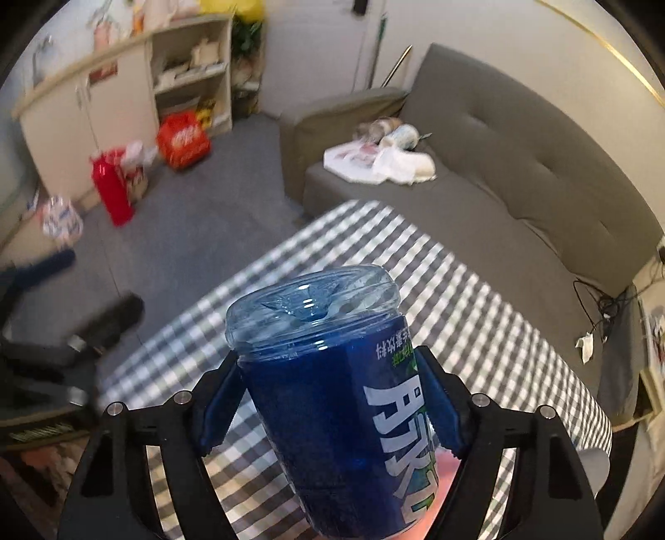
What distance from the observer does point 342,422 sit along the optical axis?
0.073 m

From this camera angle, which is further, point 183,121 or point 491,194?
point 183,121

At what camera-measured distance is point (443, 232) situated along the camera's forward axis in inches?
23.78

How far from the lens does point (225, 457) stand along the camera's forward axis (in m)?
0.135

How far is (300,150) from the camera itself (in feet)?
2.174

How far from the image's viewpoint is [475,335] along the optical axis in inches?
8.59

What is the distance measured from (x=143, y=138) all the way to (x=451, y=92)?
4.578 feet

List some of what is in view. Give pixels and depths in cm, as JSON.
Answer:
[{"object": "cup", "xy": [332, 398], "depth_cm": 7.3}, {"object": "checked tablecloth", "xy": [477, 332], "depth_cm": 22.0}]

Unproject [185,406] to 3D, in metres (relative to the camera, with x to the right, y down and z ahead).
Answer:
(-0.048, 0.042, 0.066)

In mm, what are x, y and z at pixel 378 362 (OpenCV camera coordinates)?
(15, 27, 79)

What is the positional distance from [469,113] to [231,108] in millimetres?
1437

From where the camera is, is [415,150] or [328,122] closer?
[328,122]

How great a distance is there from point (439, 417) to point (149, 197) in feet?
4.384

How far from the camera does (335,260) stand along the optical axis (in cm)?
24.1

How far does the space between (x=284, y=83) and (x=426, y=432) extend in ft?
5.868

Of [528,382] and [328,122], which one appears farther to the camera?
[328,122]

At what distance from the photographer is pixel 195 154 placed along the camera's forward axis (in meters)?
1.055

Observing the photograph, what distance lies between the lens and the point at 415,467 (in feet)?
0.256
